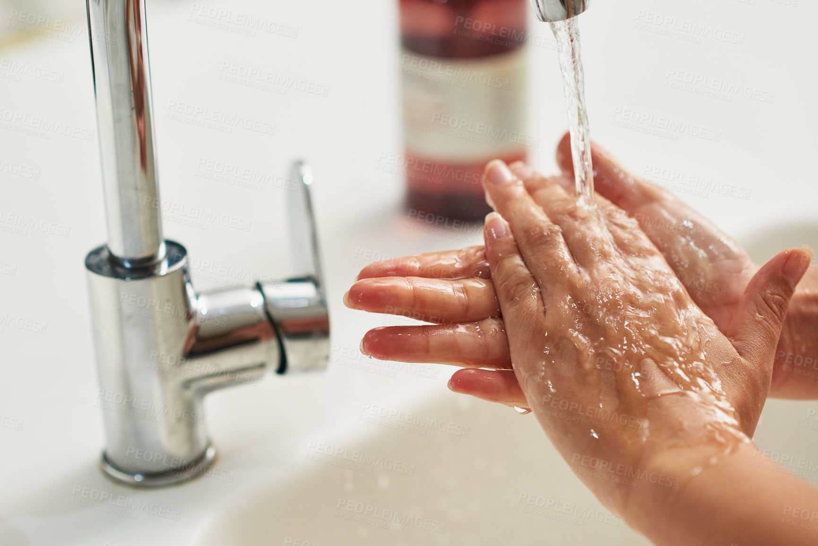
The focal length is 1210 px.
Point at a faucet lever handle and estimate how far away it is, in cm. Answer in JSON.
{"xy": [301, 290], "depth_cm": 51.6}
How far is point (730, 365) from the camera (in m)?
0.504
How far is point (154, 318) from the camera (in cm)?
48.4
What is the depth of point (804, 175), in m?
0.770
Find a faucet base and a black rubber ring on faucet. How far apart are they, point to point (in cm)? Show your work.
Faucet base: at (159, 476), depth ≈ 52.0 cm
Black rubber ring on faucet: at (277, 333), depth ≈ 51.2 cm
Difference across the image ≈ 8.1 cm
Depth difference = 52.0 − 51.2 = 0.8 cm
Total distance = √(difference across the image² + depth difference²) = √(8.1² + 0.8²) = 8.1 cm
